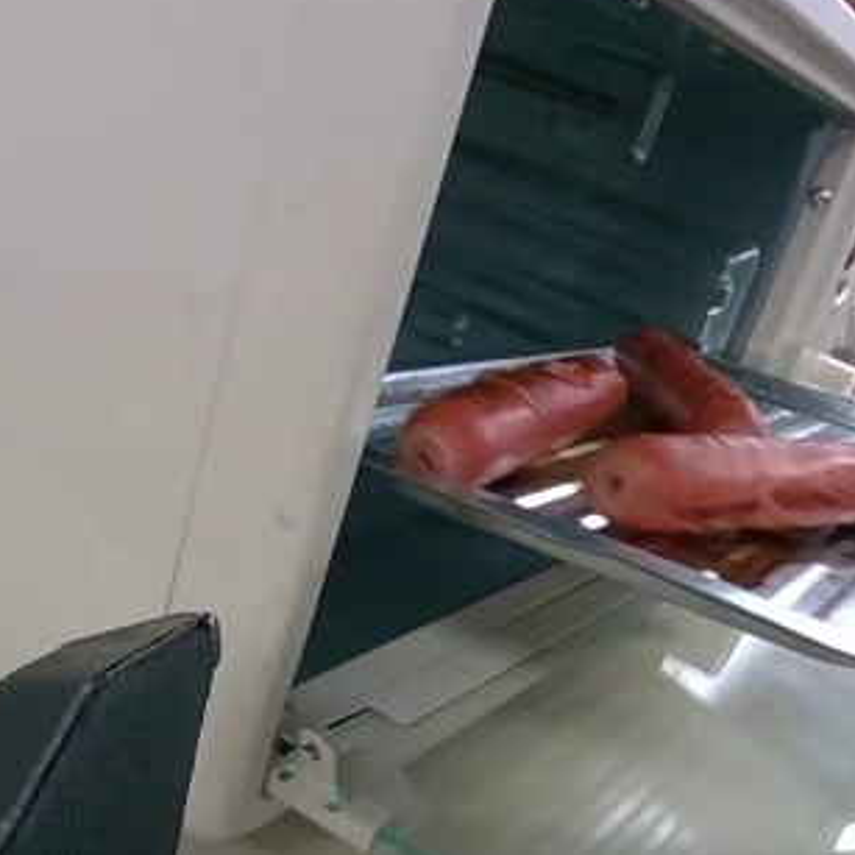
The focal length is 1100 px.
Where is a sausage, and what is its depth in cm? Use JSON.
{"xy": [472, 435], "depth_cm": 20.5}
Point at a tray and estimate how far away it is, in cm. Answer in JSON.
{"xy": [850, 594], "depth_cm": 22.0}
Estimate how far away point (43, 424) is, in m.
0.190
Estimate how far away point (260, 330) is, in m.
0.163
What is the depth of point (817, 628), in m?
0.179
